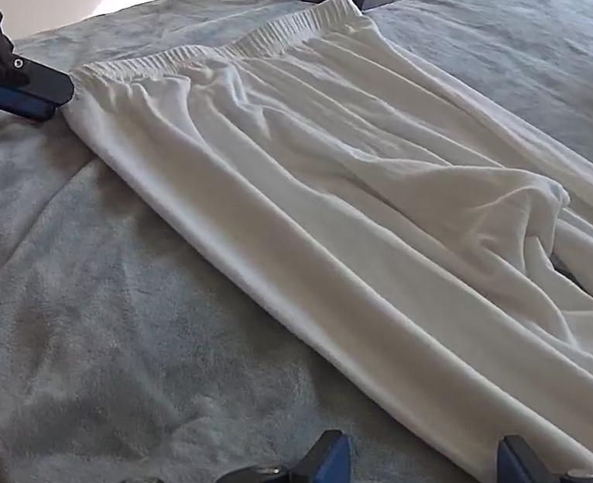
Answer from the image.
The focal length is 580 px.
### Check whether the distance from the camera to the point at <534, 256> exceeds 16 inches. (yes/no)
No

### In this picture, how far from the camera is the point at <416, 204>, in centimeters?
24.5 centimeters

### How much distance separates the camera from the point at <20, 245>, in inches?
8.9 inches

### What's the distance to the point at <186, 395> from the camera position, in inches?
7.1 inches

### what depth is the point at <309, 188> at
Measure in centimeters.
25.7 centimeters

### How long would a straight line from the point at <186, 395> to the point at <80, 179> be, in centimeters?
13.3 centimeters

